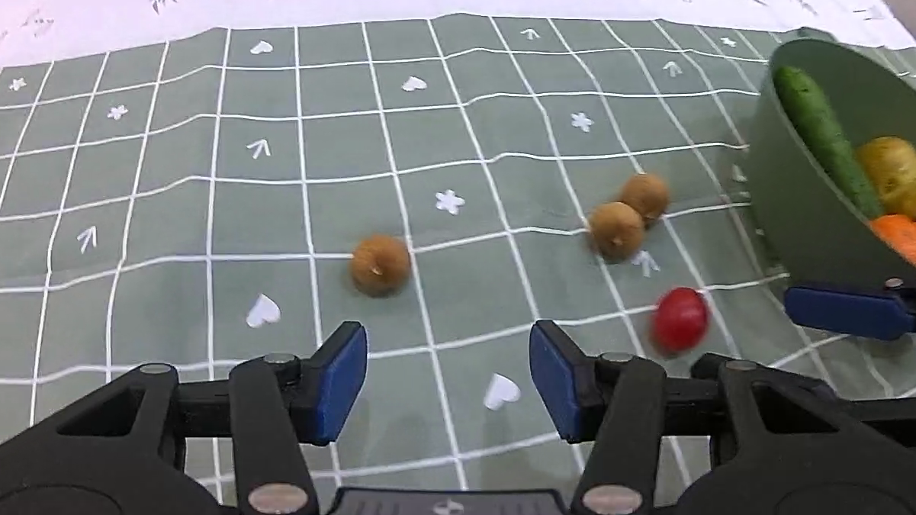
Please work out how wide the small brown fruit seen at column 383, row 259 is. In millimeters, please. 26 mm
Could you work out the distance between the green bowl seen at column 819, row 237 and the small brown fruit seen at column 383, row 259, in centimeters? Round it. 21 cm
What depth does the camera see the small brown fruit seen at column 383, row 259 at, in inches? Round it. 9 in
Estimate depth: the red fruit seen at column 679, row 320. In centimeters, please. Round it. 24 cm
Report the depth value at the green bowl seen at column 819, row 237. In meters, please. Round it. 0.23 m
